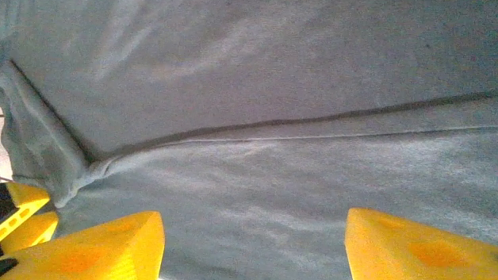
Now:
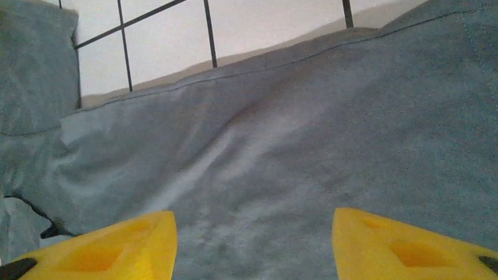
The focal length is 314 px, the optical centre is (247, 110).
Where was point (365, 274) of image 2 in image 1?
on the gripper
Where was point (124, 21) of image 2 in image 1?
out of view
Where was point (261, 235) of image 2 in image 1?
[267, 73]
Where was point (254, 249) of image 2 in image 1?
[258, 91]
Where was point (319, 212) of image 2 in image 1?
[340, 30]
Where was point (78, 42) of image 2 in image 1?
out of view
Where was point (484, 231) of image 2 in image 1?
out of view
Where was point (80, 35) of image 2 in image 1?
out of view
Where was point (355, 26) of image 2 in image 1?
out of view
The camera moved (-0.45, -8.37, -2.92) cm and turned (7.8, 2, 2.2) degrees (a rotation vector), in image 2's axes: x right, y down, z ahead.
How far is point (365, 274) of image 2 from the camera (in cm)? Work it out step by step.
In image 1: it moves with the camera, so can't triangulate
Depth by eye ≈ 6.9 cm
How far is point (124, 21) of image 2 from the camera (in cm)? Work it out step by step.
In image 1: out of view, so can't triangulate
Depth by eye ≈ 28.3 cm
